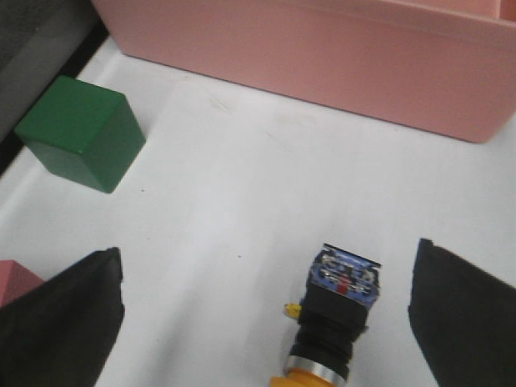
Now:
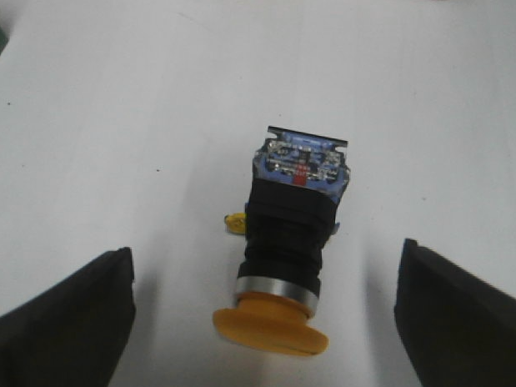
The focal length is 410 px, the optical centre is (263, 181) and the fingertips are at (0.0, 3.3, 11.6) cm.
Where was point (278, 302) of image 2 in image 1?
[316, 380]
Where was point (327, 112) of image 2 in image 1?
[370, 230]
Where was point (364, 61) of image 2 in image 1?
[404, 189]
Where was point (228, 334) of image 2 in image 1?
out of view
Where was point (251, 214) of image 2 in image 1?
[304, 309]
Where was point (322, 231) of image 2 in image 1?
[354, 331]
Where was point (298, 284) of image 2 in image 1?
[332, 370]
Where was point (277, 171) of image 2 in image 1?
[326, 279]
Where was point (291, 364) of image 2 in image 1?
out of view
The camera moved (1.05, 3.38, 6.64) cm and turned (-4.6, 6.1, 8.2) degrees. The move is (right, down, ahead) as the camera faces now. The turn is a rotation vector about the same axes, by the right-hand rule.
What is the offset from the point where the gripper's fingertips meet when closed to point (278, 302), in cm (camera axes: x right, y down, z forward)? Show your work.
Same point in image 1: (316, 380)
Lens distortion: small, but the point shifts too little to triangulate reliably
Depth ~ 13.6 cm
Right of the camera = (x - centre x) * depth / focal length = (278 - 263) * 13.6 / 410 = 0.5 cm
Down from the camera = (y - centre y) * depth / focal length = (302 - 181) * 13.6 / 410 = 4.0 cm
Offset = (right, down, depth) - fingertips = (0.5, 4.0, 13.6) - (0.0, 3.3, 11.6) = (0.5, 0.7, 2.0) cm
Between the fingers? no
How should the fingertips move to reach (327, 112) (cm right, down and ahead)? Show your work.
Same point in image 1: (370, 230)
Lens distortion: small
With the camera's turn undone = (370, 230) rotated by (4.6, -6.1, -8.2) degrees = (328, 184)
Shift in y = 184 - 112 = 72 px
Pixels from centre = 184 - 181 = 3 px
Depth = (focal length * move down - pixels from centre * move ahead) / shift = (410 * 3.38 - 3 * 6.64) / 72 = (1385.8 - 19.92) / 72 = 1365.88 / 72 = 19.0 cm
Right of the camera = (x - centre x) * depth / focal length = (327 - 263) * 19.0 / 410 = 3.0 cm
Down from the camera = (y - centre y) * depth / focal length = (112 - 181) * 19.0 / 410 = -3.2 cm
Offset = (right, down, depth) - fingertips = (3.0, -3.2, 19.0) - (0.0, 3.3, 11.6) = (3.0, -6.5, 7.4) cm
Between the fingers? no
